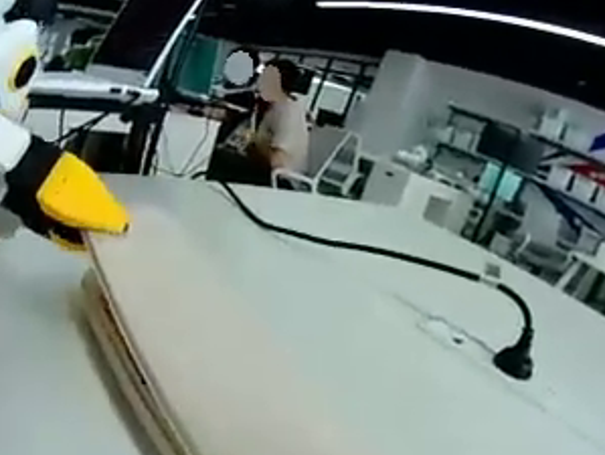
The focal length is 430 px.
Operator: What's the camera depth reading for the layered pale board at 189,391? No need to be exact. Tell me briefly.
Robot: 6 in, roughly.
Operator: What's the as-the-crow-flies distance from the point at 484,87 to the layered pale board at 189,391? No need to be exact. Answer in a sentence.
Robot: My estimate is 220 in.
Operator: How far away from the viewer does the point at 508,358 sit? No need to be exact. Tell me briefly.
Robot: Close to 12 in.
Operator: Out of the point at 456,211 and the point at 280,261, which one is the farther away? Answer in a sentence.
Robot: The point at 456,211 is the farther one.
